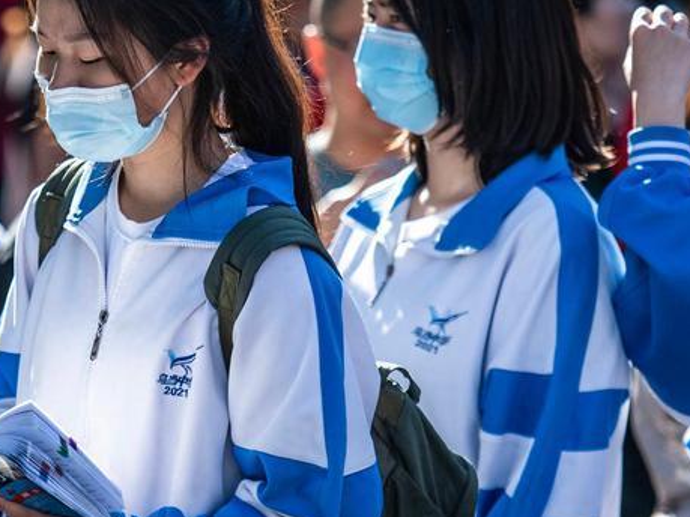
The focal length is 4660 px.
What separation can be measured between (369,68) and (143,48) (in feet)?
4.65

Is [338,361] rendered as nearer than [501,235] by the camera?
Yes

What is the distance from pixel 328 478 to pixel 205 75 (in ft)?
2.26

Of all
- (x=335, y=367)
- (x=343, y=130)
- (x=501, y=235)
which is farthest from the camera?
(x=343, y=130)

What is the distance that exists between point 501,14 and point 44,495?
6.60 ft

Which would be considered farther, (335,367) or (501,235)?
(501,235)

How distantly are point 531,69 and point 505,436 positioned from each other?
0.66m

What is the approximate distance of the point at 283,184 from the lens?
20.7 feet

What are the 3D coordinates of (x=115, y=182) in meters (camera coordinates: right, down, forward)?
(-0.32, -0.11, 6.54)

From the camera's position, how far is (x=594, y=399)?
287 inches

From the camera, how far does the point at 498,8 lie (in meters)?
7.49

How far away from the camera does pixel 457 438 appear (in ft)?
24.0

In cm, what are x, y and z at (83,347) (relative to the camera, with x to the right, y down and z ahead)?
(-35, 12, 629)

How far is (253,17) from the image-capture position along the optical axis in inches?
253

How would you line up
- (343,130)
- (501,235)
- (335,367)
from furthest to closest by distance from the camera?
(343,130)
(501,235)
(335,367)

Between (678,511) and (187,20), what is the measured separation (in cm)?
366

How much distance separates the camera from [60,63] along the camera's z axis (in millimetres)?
6251

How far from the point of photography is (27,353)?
652cm

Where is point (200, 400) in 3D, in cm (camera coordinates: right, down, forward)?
(-19, 19, 607)

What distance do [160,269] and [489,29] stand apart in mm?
1435

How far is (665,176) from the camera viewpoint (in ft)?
23.9

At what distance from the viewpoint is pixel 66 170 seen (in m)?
6.80
